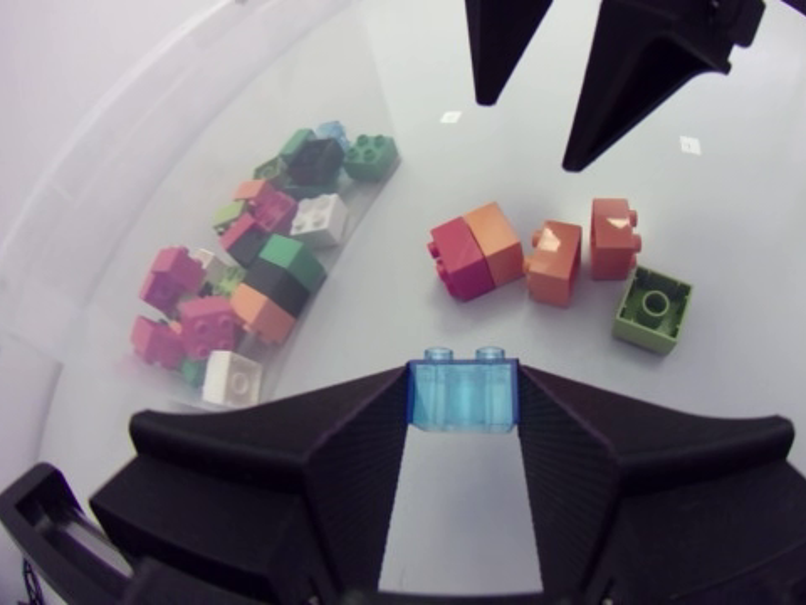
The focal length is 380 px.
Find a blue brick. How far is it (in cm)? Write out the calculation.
Location: (465, 384)
Edges: (462, 360), (462, 431)
Size in pixels = 431 - 360 = 71 px
Physical size ~ 2.0 cm
Distance from the camera = focal length * physical size / size in pixels = 380 * 2.0 / 71 = 10.7 cm
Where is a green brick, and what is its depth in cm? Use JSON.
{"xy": [654, 310], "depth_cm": 16.8}
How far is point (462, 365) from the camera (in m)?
0.102
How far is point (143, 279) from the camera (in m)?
0.117
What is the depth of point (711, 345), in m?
0.161
